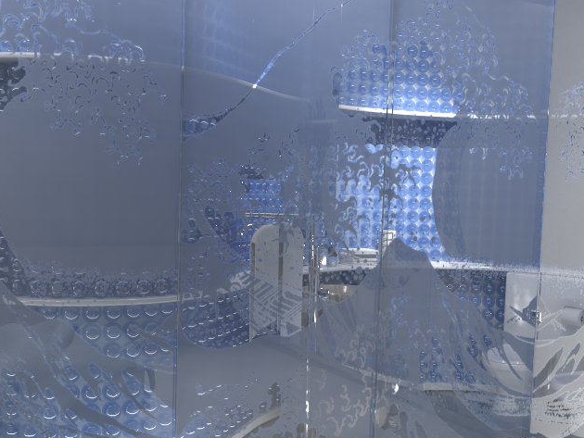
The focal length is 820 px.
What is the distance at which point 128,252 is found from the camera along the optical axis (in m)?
3.49

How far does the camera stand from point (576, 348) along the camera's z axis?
428cm

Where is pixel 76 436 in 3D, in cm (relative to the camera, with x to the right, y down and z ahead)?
(-91, 92, 342)

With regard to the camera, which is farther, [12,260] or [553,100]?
[553,100]

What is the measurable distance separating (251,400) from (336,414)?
1.59 ft

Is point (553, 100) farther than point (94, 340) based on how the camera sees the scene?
Yes

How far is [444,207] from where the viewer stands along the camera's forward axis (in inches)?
166

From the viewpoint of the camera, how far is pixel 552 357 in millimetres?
4416

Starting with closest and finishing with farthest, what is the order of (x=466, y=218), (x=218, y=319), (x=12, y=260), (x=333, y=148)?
(x=12, y=260)
(x=218, y=319)
(x=333, y=148)
(x=466, y=218)

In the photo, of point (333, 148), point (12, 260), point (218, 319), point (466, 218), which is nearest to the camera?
point (12, 260)

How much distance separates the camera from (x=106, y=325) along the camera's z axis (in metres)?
3.46

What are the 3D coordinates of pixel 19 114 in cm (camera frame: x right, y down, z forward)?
(-107, -41, 326)

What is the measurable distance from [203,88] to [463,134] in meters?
1.44

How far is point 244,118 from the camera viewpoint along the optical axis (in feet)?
12.1

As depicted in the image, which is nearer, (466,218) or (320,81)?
(320,81)

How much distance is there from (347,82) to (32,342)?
1.85 metres

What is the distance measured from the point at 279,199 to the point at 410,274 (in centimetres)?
83

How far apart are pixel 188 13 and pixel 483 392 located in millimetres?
2504

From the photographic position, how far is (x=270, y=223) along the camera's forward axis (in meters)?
3.78

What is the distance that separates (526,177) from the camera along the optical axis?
14.7ft

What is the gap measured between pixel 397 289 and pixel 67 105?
71.6 inches

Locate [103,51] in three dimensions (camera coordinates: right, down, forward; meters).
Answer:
(-0.77, -0.68, 3.41)

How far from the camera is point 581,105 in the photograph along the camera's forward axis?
14.1 feet
